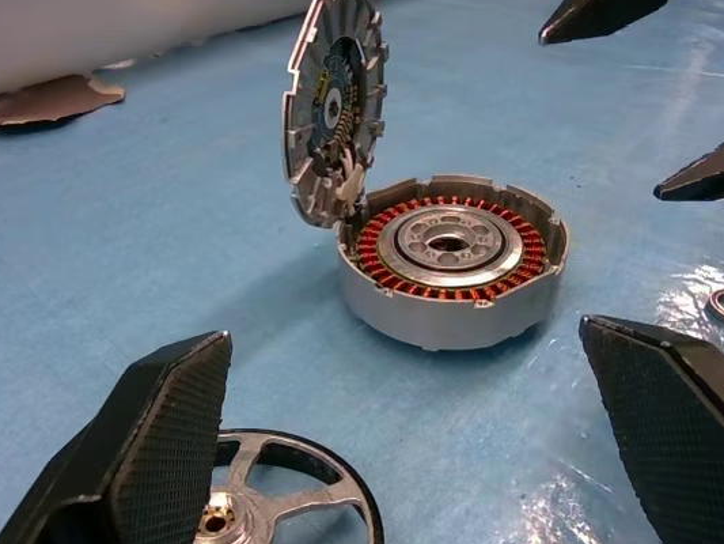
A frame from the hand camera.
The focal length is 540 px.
<question>Which is nearer to us in this shot, the spot at pixel column 60, row 279 or the spot at pixel column 429, row 323? Use a full sentence.</question>
<answer>Weighing the spot at pixel column 60, row 279 against the spot at pixel column 429, row 323 for camera distance, the nearer is the spot at pixel column 429, row 323.</answer>
<question>depth of the spot at pixel column 572, row 162
Use a full sentence.</question>
<answer>Relative to the camera, the spot at pixel column 572, row 162 sits at a depth of 34.8 centimetres.</answer>
<question>Camera-to-spot at pixel column 719, row 339 range? Use a full sentence.</question>
<answer>The spot at pixel column 719, row 339 sits 22.6 centimetres from the camera.</answer>
